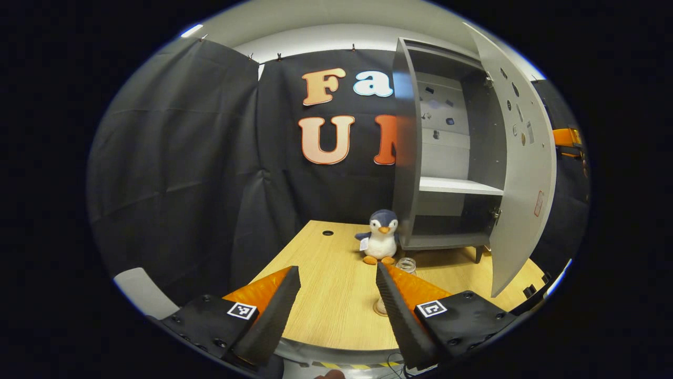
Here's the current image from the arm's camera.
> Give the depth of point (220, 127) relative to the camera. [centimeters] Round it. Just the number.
67
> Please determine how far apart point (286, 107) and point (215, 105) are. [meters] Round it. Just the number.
0.50
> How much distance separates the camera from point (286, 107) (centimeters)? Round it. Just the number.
98
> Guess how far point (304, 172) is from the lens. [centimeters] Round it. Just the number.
105
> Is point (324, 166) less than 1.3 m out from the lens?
Yes.
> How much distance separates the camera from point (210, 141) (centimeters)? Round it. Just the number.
63
